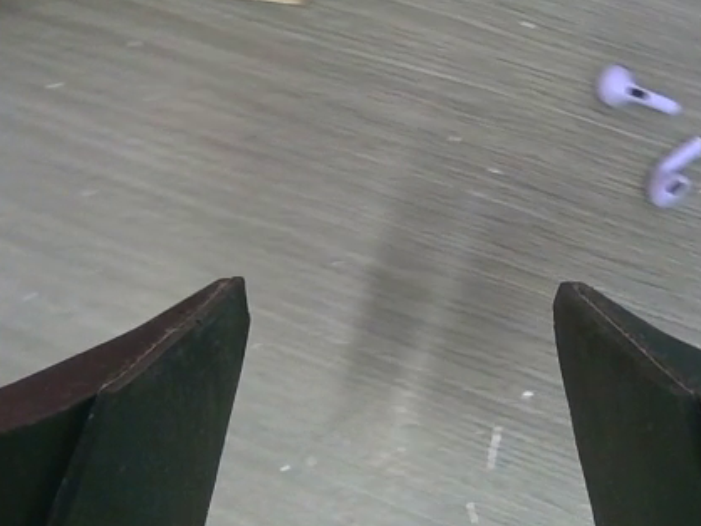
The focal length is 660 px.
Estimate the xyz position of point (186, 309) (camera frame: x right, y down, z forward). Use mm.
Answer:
(-30, 8, 128)

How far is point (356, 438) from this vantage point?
0.273 m

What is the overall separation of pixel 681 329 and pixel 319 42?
19.1 cm

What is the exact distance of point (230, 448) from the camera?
0.283 meters

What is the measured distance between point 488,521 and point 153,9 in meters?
0.263

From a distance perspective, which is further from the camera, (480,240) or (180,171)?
(180,171)

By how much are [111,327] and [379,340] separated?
117mm

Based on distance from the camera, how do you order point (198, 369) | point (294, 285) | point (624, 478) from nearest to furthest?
point (624, 478), point (198, 369), point (294, 285)

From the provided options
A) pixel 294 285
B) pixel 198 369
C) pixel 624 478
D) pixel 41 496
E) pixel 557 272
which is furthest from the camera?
pixel 294 285

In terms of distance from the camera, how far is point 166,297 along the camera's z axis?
0.292 m

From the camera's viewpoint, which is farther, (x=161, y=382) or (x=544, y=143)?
(x=544, y=143)

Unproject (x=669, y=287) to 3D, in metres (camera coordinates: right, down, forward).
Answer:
(0.126, 0.010, 0.250)

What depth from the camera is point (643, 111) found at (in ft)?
0.835

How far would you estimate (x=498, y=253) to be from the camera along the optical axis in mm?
264

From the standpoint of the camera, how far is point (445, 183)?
0.270 meters

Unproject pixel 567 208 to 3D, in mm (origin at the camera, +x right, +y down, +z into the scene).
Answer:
(88, -22, 259)

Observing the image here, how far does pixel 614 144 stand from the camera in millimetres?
257

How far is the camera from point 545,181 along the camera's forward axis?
0.858ft

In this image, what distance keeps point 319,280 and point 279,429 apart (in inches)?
2.49

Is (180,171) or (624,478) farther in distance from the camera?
(180,171)

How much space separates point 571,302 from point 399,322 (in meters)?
0.141

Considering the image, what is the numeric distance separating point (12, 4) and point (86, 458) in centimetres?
30.1

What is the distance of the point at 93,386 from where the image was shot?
9.1 centimetres
